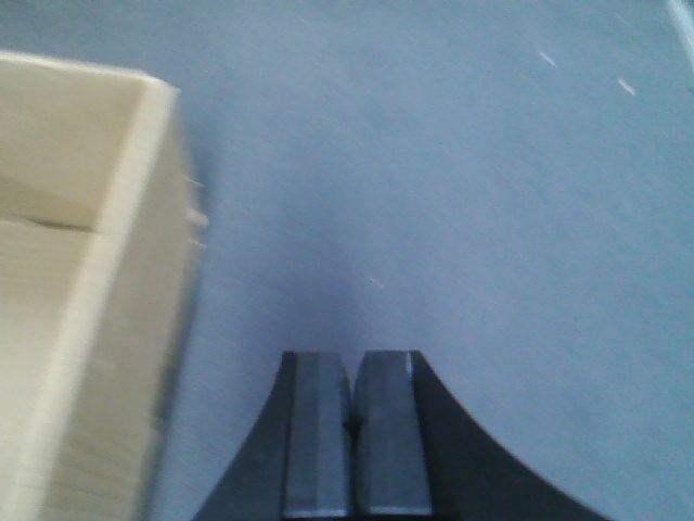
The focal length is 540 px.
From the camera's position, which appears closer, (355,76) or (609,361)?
(609,361)

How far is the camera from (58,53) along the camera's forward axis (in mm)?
543

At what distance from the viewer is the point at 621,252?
1.683ft

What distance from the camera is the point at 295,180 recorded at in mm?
508

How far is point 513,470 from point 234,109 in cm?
51.3

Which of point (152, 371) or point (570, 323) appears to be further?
point (570, 323)

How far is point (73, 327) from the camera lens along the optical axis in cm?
19.8

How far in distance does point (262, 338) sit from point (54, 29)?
1.340 feet

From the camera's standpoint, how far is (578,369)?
455 millimetres

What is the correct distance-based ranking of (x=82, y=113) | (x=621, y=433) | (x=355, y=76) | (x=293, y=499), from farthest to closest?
(x=355, y=76)
(x=621, y=433)
(x=82, y=113)
(x=293, y=499)

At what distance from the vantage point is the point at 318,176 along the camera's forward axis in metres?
0.513

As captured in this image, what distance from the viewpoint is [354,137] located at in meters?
0.539

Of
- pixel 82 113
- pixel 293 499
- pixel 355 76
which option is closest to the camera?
pixel 293 499

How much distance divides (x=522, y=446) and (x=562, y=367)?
7.8 centimetres

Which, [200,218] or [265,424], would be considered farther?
[200,218]

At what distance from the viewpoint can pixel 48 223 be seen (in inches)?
17.08

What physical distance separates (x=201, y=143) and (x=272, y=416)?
1.512 ft

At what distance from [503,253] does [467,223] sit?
4.3 cm

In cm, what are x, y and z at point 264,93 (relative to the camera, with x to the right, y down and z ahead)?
(-8.5, -15.3, 55.3)

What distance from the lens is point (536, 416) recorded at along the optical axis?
0.433 m

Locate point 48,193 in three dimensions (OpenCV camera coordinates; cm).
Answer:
(-22.0, -3.6, 39.9)

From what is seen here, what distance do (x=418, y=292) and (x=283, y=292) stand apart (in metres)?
0.117

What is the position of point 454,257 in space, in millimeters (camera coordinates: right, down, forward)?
(99, 14, 490)
